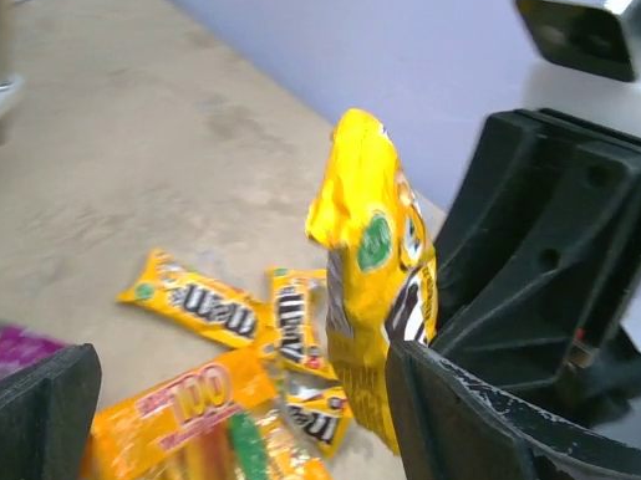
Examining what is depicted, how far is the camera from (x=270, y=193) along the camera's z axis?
2.041 feet

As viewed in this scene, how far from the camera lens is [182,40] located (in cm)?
75.8

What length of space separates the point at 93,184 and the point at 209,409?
0.910 feet

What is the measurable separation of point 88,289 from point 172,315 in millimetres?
74

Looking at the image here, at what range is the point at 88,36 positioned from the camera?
0.664 m

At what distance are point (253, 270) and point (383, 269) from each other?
393 millimetres

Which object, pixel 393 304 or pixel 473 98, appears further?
pixel 473 98

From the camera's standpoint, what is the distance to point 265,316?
0.476 metres

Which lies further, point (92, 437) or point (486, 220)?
point (92, 437)

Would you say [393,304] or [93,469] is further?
[93,469]

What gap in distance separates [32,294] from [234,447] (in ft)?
0.676

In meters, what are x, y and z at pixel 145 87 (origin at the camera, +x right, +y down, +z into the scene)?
(-0.217, -0.187, 0.647)

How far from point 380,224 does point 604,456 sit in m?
0.081

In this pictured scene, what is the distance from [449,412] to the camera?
0.103 metres

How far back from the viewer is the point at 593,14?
0.185 m

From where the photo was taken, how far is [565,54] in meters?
0.214

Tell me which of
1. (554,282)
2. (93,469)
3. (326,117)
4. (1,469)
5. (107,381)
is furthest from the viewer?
(326,117)

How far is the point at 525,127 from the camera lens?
22.0 centimetres

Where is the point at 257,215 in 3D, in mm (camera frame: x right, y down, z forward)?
(-71, -26, 585)

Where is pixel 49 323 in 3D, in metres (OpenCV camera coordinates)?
(-0.212, 0.065, 0.396)

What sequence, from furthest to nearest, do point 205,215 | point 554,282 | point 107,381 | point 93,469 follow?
point 205,215, point 107,381, point 93,469, point 554,282

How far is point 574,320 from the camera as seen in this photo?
21.4cm

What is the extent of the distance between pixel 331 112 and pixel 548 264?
25.39 inches
